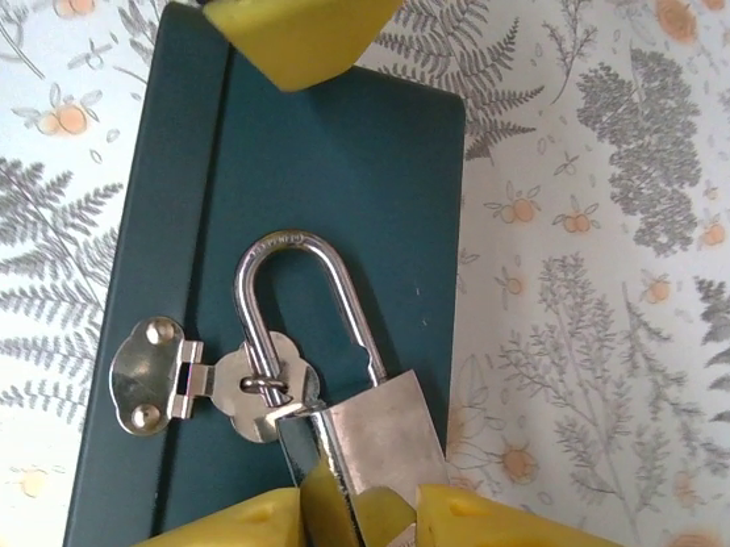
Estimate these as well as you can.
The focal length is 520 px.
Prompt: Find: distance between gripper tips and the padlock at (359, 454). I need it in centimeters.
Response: 1.0

